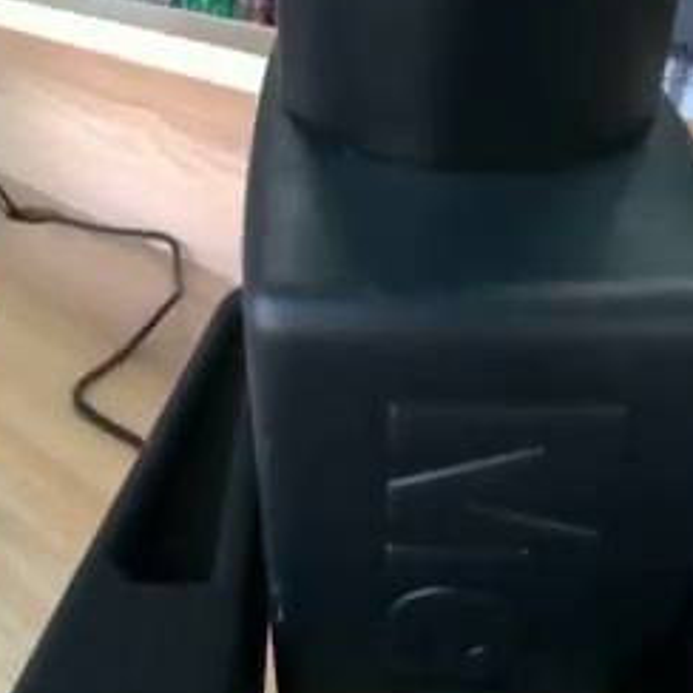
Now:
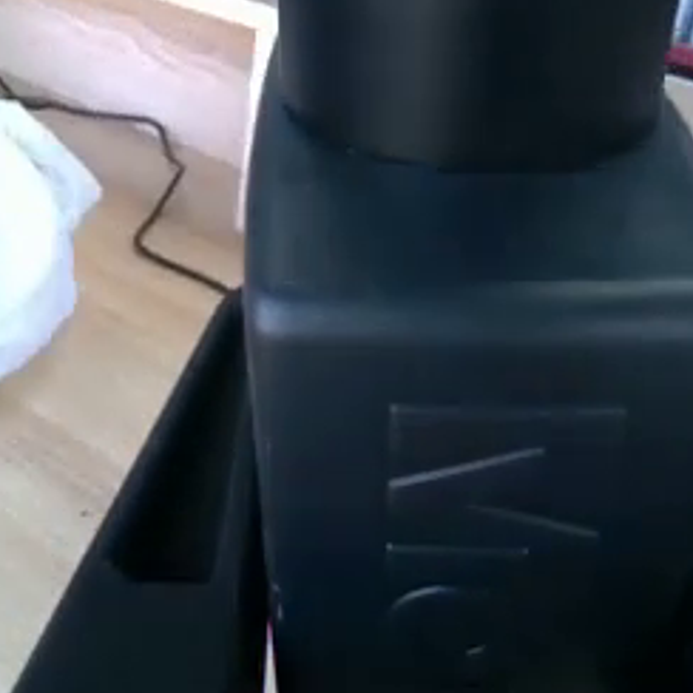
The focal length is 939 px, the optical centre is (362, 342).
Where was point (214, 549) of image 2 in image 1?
on the gripper
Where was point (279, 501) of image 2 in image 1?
on the gripper
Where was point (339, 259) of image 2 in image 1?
on the gripper
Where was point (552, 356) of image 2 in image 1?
on the gripper
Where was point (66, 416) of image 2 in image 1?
out of view
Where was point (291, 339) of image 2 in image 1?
on the gripper
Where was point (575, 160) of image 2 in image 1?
on the gripper
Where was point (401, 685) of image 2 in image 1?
on the gripper
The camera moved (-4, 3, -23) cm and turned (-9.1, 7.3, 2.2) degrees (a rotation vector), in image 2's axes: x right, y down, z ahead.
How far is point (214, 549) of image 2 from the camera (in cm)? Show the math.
Match in image 1: it moves with the camera, so can't triangulate
Estimated depth ~ 8.6 cm
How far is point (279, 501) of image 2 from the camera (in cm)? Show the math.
Match in image 1: it moves with the camera, so can't triangulate
Estimated depth ~ 7.2 cm
